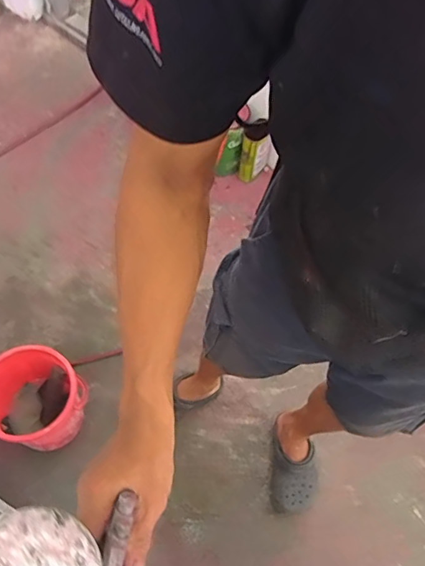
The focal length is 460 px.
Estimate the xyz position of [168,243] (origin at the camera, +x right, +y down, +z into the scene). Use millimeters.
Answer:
(-39, -30, 407)

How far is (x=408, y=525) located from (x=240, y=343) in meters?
0.741

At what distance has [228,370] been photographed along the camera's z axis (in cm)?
89.2

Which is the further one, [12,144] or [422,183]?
[12,144]

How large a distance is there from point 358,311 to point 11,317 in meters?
1.236

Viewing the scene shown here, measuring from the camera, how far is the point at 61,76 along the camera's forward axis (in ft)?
6.980

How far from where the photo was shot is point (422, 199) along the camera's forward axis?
29.0 cm

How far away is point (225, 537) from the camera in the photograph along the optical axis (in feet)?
3.521

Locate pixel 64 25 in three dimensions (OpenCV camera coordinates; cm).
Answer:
(-68.9, -113.9, 230.1)

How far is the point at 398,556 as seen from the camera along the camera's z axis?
1060mm

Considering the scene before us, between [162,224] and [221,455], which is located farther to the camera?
[221,455]

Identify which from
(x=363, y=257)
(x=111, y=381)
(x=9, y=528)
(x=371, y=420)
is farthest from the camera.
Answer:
(x=111, y=381)

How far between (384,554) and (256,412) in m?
0.466

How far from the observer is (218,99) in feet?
1.092

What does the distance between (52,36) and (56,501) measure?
205.5 cm

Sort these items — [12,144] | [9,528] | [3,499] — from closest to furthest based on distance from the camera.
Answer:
[9,528] < [3,499] < [12,144]

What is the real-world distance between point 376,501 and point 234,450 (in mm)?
377

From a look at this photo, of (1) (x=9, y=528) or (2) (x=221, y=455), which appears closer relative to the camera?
(1) (x=9, y=528)

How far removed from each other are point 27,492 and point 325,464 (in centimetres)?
78.7

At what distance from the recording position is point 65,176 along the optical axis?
1760mm

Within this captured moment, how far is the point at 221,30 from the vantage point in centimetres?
27.7

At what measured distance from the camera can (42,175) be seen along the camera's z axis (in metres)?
1.766

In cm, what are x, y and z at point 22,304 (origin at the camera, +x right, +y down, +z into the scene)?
(-60.9, 7.3, 142.3)
